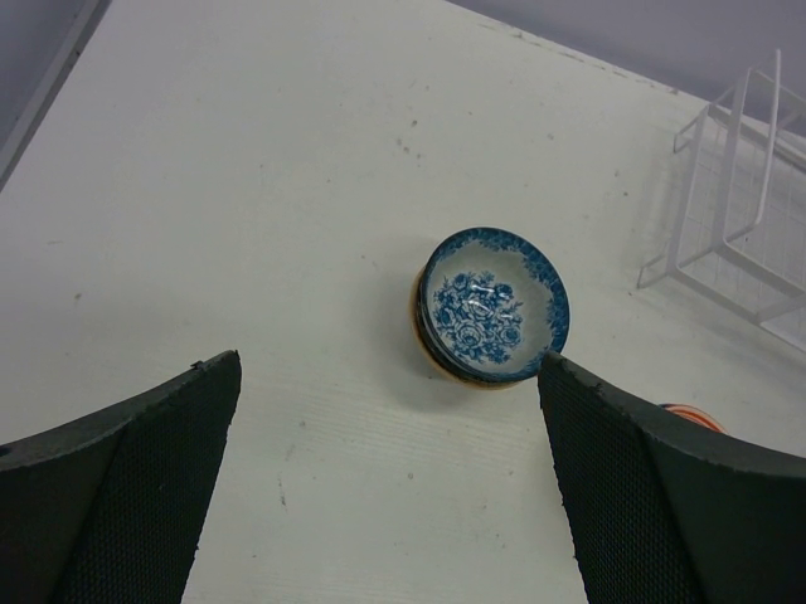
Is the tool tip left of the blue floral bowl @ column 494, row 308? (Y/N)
Y
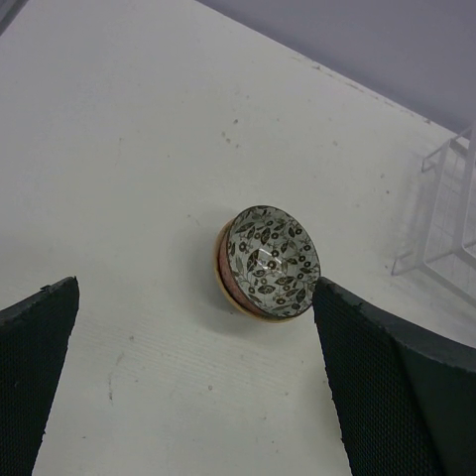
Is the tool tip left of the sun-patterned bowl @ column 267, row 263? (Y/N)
Y
